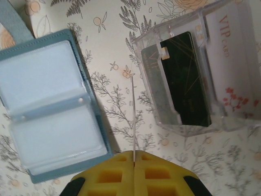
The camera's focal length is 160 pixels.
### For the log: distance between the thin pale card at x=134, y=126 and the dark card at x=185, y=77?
approx 83mm

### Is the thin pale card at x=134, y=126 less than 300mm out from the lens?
Yes.

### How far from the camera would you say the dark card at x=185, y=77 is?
The camera is 144mm from the dark card at x=185, y=77.

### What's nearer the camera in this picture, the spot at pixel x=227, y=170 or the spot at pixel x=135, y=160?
The spot at pixel x=135, y=160 is closer.

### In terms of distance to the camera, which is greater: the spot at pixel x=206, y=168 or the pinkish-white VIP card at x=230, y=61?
The spot at pixel x=206, y=168 lies farther out.

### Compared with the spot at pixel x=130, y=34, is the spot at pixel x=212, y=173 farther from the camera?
Yes.

